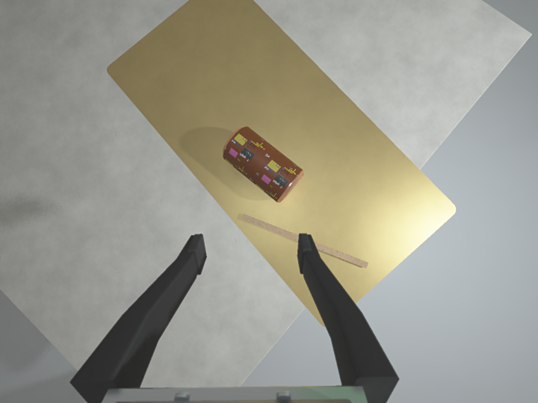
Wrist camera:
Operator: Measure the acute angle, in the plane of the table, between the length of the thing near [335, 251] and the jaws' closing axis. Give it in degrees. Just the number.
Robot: 22
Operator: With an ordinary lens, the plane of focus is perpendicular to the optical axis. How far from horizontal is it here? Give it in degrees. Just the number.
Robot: 6
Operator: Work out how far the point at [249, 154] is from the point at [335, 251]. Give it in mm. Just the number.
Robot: 210
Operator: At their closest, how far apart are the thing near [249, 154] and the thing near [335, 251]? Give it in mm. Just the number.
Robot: 41
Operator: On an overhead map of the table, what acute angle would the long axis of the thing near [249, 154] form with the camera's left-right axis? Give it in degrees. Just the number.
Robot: 40
